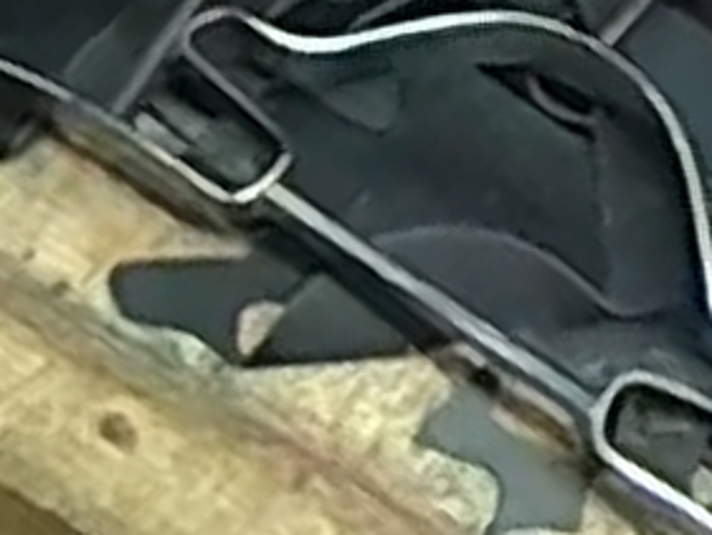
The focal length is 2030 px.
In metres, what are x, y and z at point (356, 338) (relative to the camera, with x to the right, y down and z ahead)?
(0.000, 0.017, 0.482)

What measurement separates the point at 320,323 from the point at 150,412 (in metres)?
0.051

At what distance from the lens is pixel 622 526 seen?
0.472m

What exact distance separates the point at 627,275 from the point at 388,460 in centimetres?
7.1

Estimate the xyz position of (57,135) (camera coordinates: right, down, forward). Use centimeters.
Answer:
(-7.2, -3.2, 49.4)

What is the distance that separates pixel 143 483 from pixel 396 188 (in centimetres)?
10.4

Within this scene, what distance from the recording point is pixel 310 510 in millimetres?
442

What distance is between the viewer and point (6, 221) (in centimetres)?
49.1

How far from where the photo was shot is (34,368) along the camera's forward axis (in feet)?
1.482

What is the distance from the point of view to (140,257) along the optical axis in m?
0.489

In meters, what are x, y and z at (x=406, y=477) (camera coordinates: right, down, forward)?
(0.012, 0.049, 0.475)

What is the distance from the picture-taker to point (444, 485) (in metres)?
0.476

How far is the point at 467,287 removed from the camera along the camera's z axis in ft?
1.568

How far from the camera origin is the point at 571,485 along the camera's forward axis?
47.6cm

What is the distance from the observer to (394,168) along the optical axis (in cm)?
50.3
